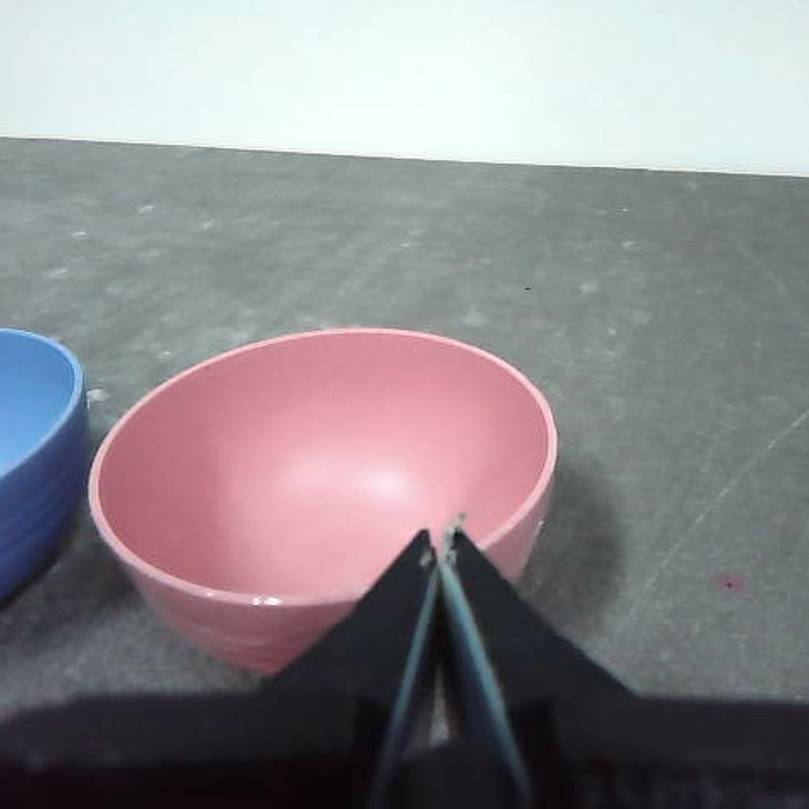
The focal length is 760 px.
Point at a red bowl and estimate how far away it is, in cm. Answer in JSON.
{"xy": [316, 479], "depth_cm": 31.9}
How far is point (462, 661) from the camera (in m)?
0.098
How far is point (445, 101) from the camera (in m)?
0.766
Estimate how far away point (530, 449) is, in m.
0.265
